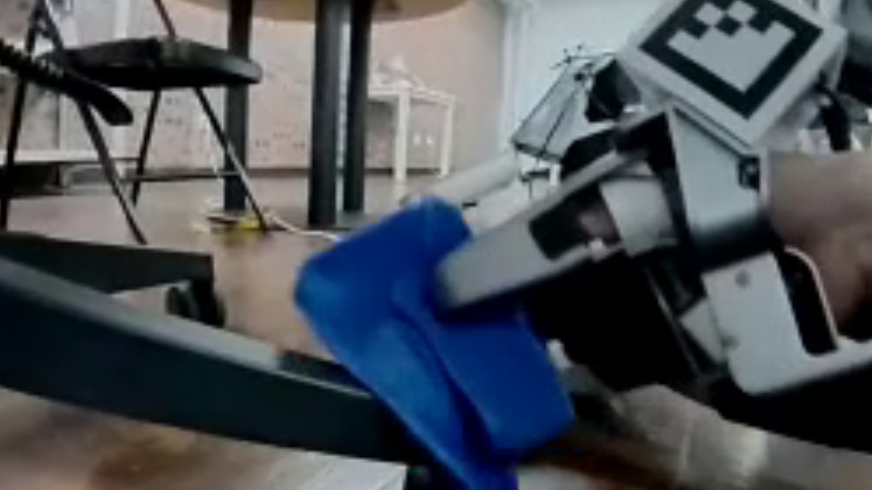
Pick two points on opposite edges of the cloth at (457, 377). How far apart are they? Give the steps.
True size ≈ 12.2 cm
Edge pixels: (358, 230), (514, 462)
Apparent size = √((514 − 358)² + (462 − 230)²) = 280 px
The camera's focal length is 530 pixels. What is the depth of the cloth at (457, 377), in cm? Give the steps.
Distance = focal length × true size / apparent size = 530 × 12.2 / 280 = 23.1 cm
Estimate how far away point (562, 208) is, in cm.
20.0
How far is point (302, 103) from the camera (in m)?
3.83
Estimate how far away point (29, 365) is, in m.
0.20
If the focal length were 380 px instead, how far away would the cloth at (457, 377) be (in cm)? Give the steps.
Distance = focal length × true size / apparent size = 380 × 12.2 / 280 = 16.6 cm
